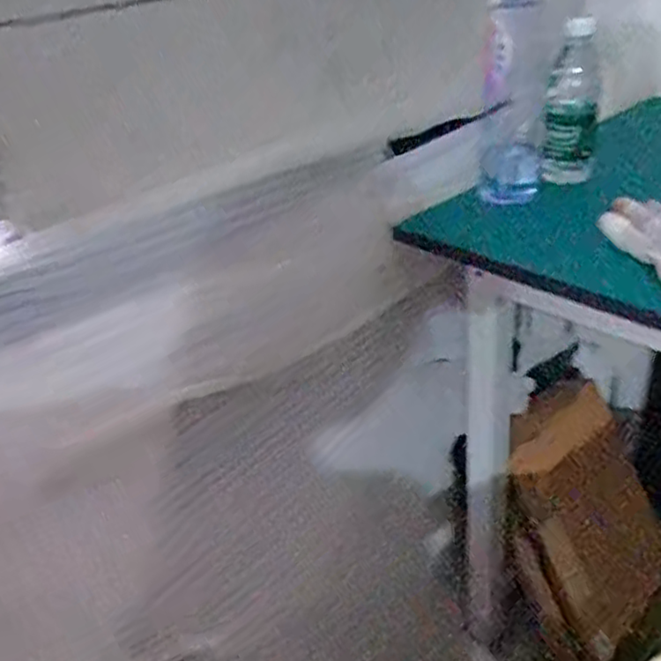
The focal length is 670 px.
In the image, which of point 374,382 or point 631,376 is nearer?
point 374,382

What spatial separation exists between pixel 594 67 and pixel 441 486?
579mm

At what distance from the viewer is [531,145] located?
2.500 feet

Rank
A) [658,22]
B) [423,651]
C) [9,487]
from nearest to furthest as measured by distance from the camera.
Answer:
[9,487]
[423,651]
[658,22]

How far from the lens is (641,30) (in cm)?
110.0

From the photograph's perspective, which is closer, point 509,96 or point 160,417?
point 160,417

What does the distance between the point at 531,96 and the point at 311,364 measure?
0.392 m

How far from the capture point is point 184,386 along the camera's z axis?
0.604m

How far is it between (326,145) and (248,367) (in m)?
0.247

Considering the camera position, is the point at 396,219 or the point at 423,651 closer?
the point at 396,219

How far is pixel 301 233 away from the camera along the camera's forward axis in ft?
2.410

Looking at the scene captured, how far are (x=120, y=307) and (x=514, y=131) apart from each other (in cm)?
47.5

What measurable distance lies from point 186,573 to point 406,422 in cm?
35.1

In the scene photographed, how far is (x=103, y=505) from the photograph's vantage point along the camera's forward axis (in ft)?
1.894

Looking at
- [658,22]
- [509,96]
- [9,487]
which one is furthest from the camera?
[658,22]

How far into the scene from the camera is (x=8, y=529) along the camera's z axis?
53.2 centimetres

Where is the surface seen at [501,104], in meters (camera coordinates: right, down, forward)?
(0.193, -0.256, 0.757)

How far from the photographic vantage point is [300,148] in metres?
0.691

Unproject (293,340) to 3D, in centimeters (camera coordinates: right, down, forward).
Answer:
(-3.8, 1.1, 70.7)

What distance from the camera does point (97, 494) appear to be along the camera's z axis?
1.873 ft

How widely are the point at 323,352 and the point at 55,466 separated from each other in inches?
12.11

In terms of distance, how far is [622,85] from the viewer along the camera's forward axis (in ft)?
3.803

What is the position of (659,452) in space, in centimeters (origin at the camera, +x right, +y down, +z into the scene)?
(60.6, 22.5, 123.3)
